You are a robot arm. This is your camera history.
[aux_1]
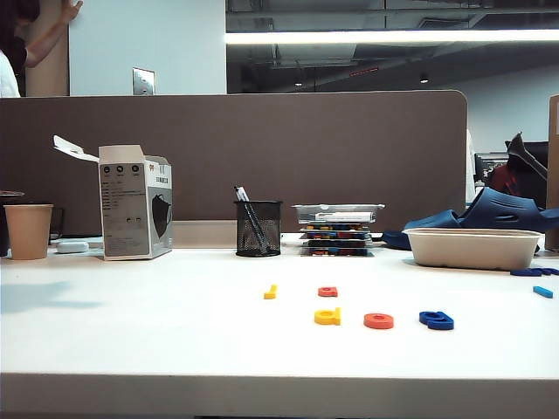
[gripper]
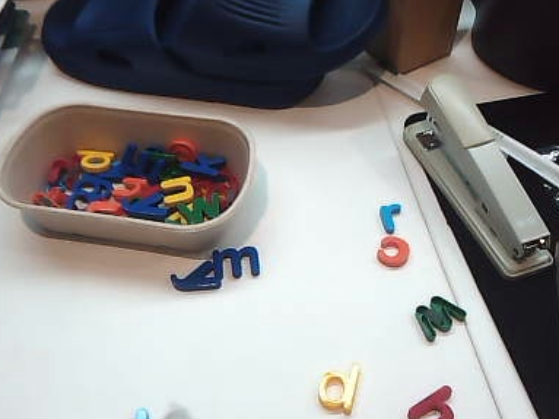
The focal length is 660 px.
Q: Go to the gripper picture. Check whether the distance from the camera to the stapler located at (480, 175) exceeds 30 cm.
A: yes
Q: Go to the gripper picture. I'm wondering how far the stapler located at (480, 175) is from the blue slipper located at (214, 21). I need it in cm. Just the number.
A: 24.5
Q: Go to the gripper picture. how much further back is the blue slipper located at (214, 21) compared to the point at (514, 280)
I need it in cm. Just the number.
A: 7.7
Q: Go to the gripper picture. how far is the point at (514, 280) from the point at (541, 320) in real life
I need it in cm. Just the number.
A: 3.3
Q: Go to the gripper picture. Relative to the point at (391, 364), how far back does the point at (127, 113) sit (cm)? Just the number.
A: 9.8
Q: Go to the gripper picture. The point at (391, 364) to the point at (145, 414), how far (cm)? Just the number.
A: 15.8
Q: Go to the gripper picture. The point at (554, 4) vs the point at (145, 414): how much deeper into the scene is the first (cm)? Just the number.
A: 13.7
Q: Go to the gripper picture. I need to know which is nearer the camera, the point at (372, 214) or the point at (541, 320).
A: point at (541, 320)
